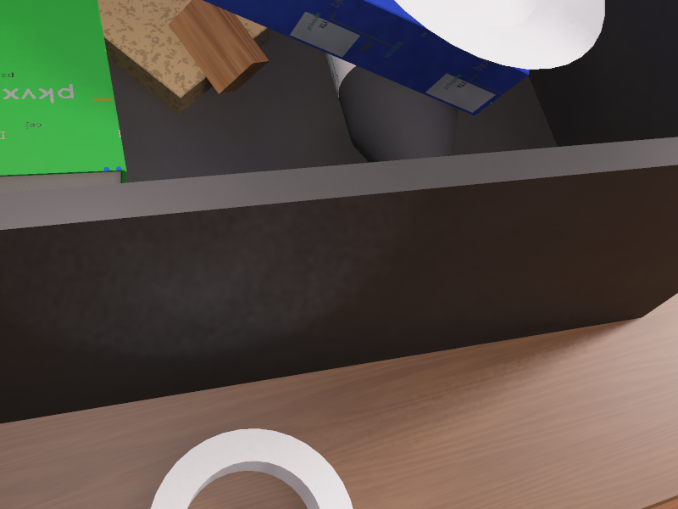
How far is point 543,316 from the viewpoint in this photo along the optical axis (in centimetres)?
52.1

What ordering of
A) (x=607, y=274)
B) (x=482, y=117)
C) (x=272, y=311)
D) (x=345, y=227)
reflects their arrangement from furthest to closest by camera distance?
(x=482, y=117)
(x=607, y=274)
(x=272, y=311)
(x=345, y=227)

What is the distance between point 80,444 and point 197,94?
0.815 ft

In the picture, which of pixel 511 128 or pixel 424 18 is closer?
pixel 424 18

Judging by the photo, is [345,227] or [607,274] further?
[607,274]

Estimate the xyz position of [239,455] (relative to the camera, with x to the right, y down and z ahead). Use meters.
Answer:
(-0.055, 0.110, 0.450)

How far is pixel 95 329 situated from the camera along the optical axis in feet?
1.192

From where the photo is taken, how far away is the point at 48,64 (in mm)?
433

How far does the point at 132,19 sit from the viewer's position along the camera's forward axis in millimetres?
568

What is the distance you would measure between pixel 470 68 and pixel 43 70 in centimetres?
24.0

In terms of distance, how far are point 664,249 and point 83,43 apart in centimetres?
34.0

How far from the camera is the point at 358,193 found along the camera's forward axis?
308 mm

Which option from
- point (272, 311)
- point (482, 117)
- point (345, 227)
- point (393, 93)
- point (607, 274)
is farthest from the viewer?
point (482, 117)

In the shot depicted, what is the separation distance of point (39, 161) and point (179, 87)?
0.181 metres

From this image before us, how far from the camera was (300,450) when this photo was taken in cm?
45.9

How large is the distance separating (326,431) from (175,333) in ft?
0.463

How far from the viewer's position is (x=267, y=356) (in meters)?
0.458

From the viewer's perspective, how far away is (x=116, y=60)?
56.7 centimetres

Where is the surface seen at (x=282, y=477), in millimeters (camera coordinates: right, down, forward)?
(-32, 127, 468)

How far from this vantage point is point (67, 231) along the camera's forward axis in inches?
11.02

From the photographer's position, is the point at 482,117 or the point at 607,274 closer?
the point at 607,274

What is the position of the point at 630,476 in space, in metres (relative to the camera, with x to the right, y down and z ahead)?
(0.188, 0.142, 0.527)

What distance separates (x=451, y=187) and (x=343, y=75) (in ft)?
0.839
